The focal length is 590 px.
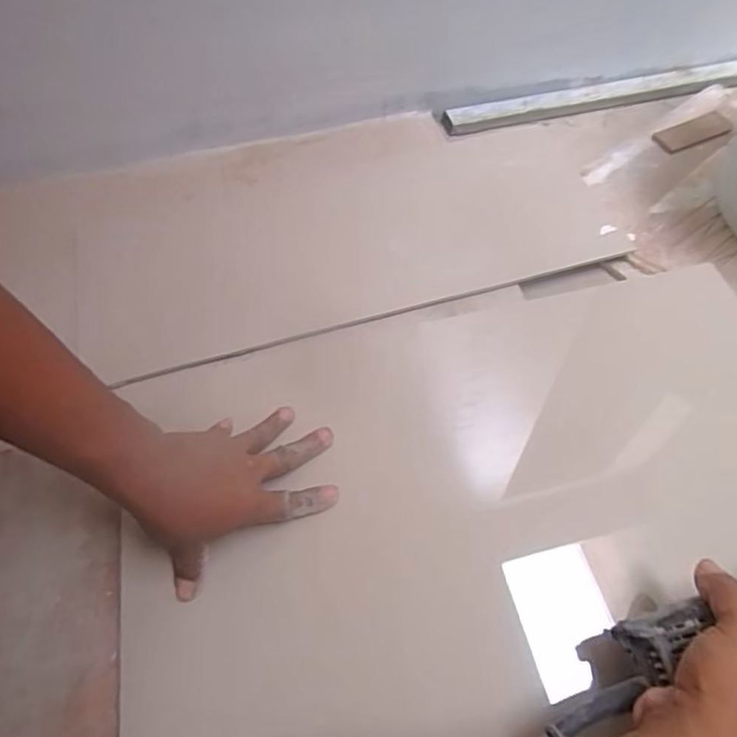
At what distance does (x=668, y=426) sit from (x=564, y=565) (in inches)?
28.16

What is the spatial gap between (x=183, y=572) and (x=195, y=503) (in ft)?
0.29

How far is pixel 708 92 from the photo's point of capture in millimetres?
792

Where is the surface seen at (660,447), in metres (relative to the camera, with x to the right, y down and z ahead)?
(1.103, 0.272, 2.324)

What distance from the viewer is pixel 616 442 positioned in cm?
243.2

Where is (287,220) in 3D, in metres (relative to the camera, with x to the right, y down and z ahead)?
(-0.098, -0.185, 0.694)

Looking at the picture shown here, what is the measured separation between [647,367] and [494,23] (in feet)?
6.17

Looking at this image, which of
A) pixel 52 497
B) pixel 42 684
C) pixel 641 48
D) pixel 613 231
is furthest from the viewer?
pixel 641 48

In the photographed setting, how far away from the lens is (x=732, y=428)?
216.6cm

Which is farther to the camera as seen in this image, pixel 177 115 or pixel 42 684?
pixel 177 115

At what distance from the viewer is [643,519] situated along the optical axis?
2.42 m

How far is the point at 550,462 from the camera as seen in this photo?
2586 mm

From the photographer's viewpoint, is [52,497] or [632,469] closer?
[52,497]

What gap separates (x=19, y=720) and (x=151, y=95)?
59.0 cm

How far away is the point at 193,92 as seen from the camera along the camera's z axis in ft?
2.15

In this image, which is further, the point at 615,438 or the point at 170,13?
the point at 615,438

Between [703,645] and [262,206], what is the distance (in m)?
0.58

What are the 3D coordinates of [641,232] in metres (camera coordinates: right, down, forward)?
(0.309, -0.161, 0.665)

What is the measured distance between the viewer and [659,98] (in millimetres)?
792

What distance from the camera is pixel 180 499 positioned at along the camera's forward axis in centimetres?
39.7

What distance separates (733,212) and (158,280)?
0.66m

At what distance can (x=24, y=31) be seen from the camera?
0.51m

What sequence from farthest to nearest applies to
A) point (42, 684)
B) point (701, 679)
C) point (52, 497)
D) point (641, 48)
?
point (641, 48), point (52, 497), point (42, 684), point (701, 679)
